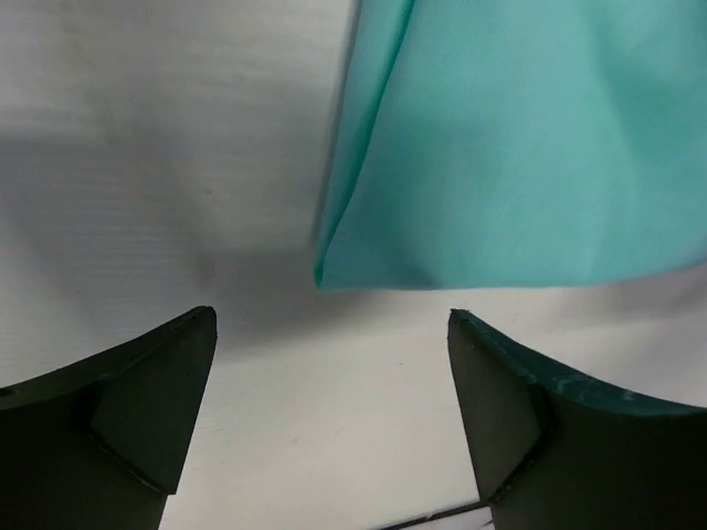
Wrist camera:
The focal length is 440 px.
Q: What depth does the camera see the surface at 35,138 at?
A: 10.1 cm
Q: Need depth of the surface at 51,140 from the camera.
A: 10.2 cm
Q: Need the farther of the surface at 341,375 and the surface at 650,393 from the camera.
A: The surface at 650,393
Q: How far apart, point to point, are the surface at 51,140 and the surface at 35,138?
A: 0.3 cm
Q: Estimate depth: the surface at 474,29.
A: 11.6 cm
Q: Which is farther from the spot the photo was taken from, the surface at 211,75 or the surface at 157,286?
A: The surface at 157,286
